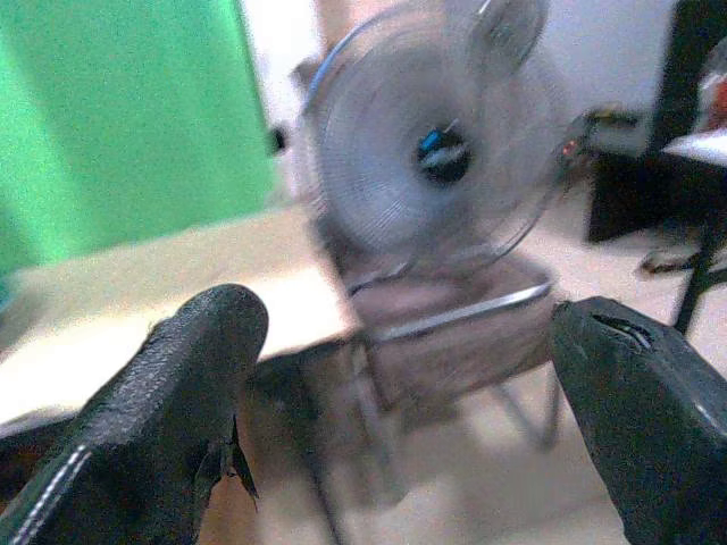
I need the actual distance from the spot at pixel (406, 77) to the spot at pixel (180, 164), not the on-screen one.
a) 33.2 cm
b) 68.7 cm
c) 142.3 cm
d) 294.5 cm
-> a) 33.2 cm
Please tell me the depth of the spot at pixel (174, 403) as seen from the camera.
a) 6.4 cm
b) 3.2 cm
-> a) 6.4 cm
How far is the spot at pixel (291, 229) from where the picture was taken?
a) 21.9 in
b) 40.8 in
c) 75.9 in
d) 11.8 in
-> a) 21.9 in
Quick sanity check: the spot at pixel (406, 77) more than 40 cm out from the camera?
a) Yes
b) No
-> a) Yes
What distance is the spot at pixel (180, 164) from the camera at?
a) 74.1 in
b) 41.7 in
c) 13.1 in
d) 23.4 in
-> d) 23.4 in
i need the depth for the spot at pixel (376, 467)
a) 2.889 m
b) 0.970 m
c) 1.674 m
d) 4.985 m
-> b) 0.970 m
